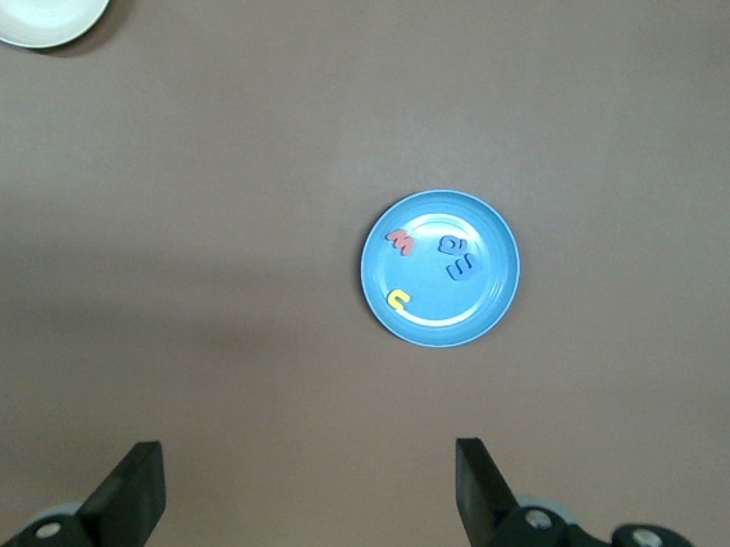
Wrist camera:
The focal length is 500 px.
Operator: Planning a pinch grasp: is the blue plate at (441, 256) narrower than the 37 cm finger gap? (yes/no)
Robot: Yes.
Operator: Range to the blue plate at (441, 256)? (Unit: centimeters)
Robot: 63.0
